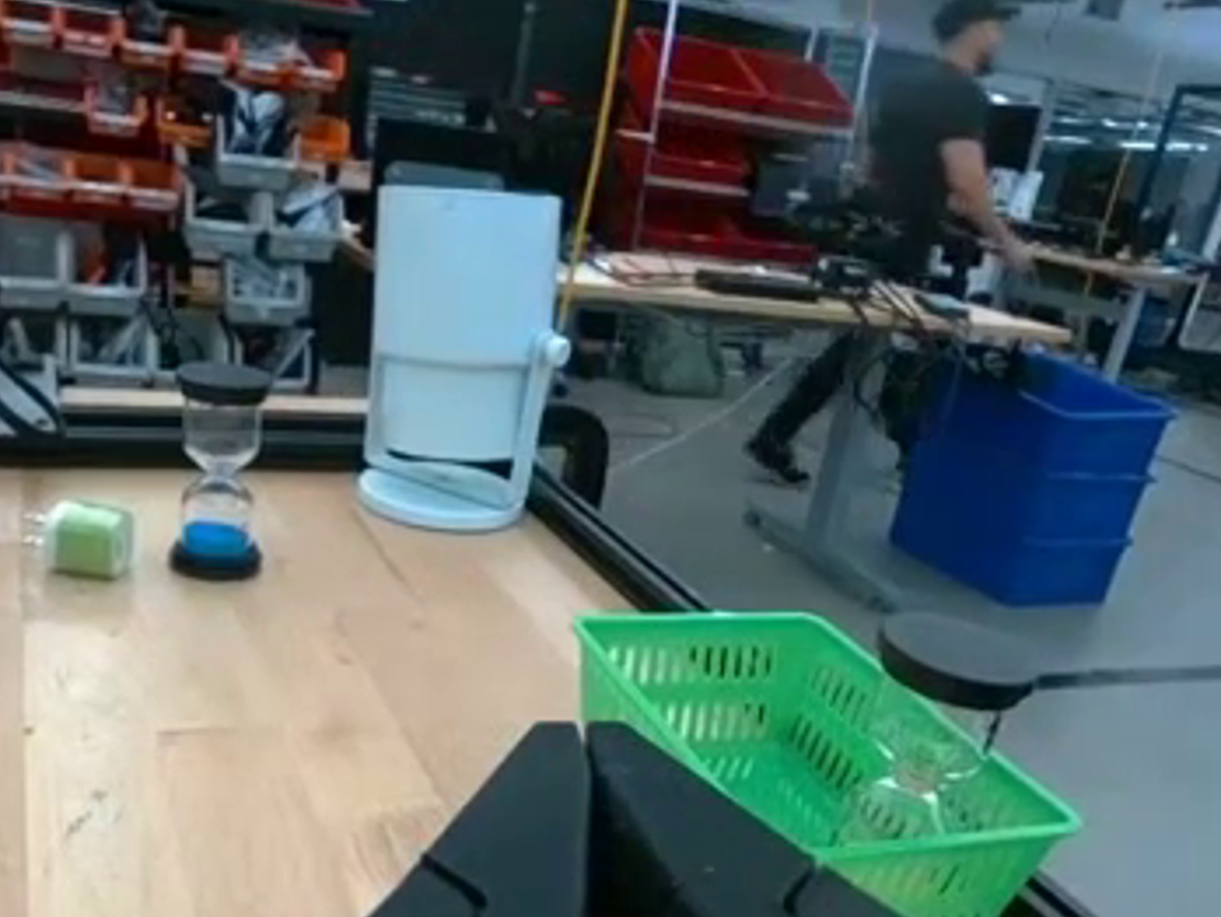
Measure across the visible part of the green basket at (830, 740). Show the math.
Actual size ≈ 16.7 cm
Opposite edges: (614, 613), (1034, 873)
Size in the image = √((1034 − 614)² + (873 − 613)²) = 494 px
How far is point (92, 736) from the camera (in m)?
0.421
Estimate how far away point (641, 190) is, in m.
3.733
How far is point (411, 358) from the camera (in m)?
0.645
